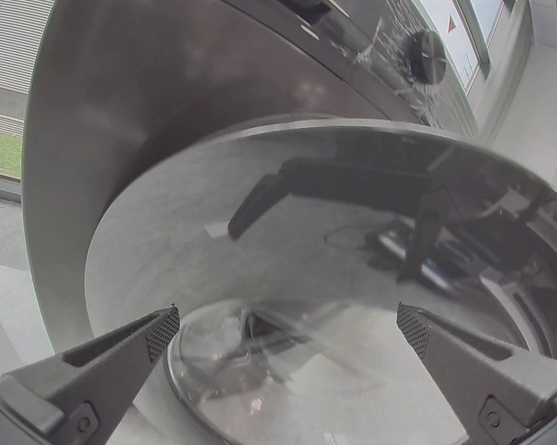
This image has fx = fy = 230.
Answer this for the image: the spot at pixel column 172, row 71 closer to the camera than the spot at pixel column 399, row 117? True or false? true
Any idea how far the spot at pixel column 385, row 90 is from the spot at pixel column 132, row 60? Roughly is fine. approximately 21 centimetres
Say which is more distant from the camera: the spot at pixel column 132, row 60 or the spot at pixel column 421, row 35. the spot at pixel column 421, row 35
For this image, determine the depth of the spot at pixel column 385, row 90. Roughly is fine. approximately 18 centimetres
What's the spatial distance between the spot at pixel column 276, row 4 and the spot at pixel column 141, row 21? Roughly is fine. approximately 9 centimetres
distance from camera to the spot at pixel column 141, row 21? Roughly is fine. approximately 9 centimetres
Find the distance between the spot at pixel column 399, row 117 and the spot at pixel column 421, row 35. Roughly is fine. approximately 9 centimetres
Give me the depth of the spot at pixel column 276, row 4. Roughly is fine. approximately 11 centimetres
